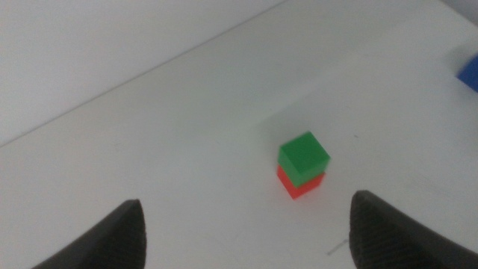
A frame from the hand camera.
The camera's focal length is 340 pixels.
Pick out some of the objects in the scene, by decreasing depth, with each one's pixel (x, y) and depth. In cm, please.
1. blue cube: [468, 75]; 57.8 cm
2. green cube: [302, 158]; 43.9 cm

